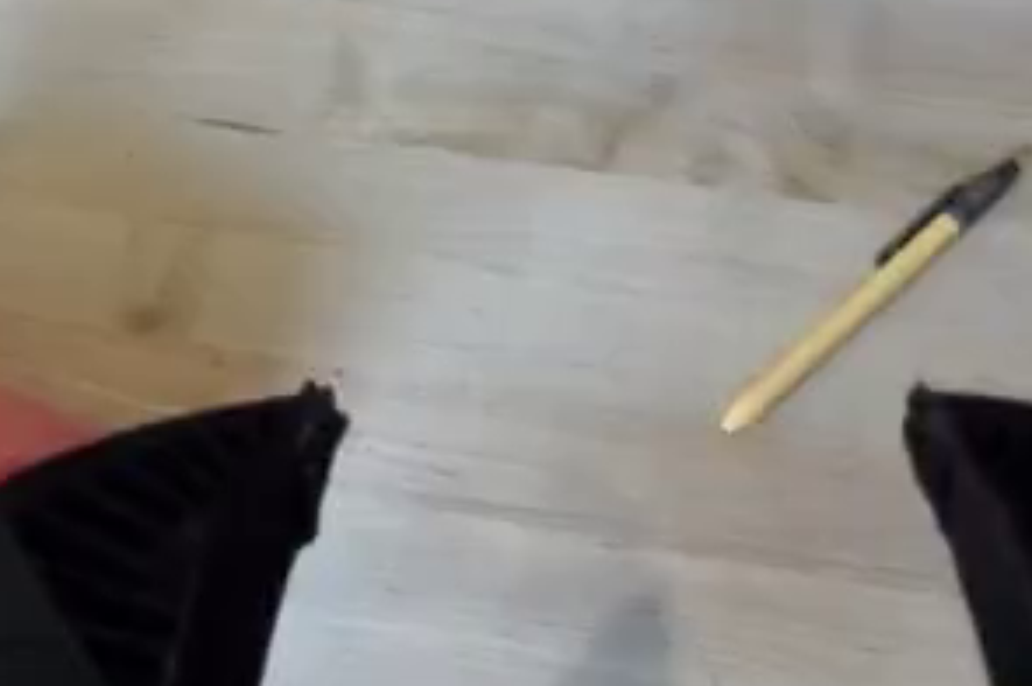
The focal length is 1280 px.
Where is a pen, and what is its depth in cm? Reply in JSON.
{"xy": [869, 295], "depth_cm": 45.5}
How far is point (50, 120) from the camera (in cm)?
51.7
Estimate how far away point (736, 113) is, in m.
0.491
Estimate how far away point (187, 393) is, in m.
0.470
